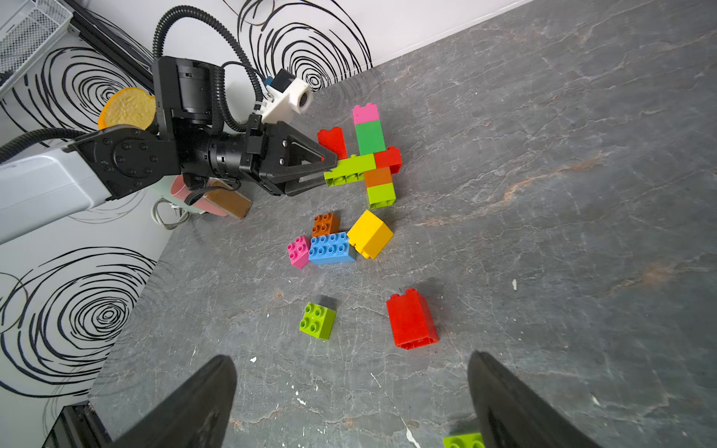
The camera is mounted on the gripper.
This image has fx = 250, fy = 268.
Question: How far does the hand have to reach forward to get level with the loose red brick seen at <411, 320>?
A: 9.9 cm
B: 4.6 cm
Answer: A: 9.9 cm

Question: Estimate the left/right move needed to align the gripper with the loose red brick seen at <411, 320>.
A: 5.2 cm right
B: 5.2 cm left
Answer: A: 5.2 cm right

